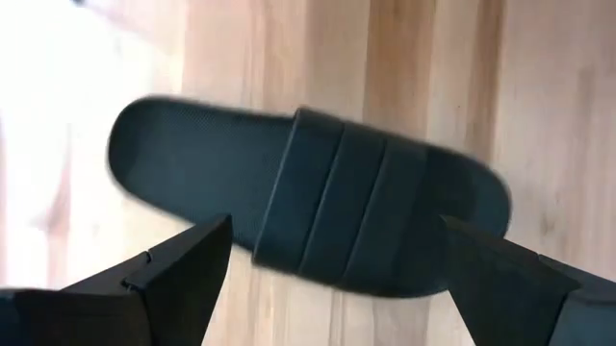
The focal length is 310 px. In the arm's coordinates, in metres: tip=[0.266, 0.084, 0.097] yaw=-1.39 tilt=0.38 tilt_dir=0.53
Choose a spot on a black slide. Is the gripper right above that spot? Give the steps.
Black slide: at (334, 190)
Where the gripper would land: (345, 208)
Offset right in the image ≈ -0.006 m
Offset up in the image ≈ 0.010 m
Image right, in the arm's axes = (cos(yaw), sin(yaw)) = (cos(-1.39), sin(-1.39)) = (0.180, -0.984)
Image up, in the arm's axes = (-sin(yaw), cos(yaw)) = (0.984, 0.180)
Move = offset right * image right + offset up * image up = -0.006 * (0.180, -0.984) + 0.010 * (0.984, 0.180) = (0.009, 0.008) m
Goal = tip + move = (0.266, 0.084) + (0.009, 0.008) = (0.275, 0.092) m
Length of the move = sqrt(0.009^2 + 0.008^2) = 0.012 m
Lined up (within 0.02 m)? 0.012 < 0.02, so yes
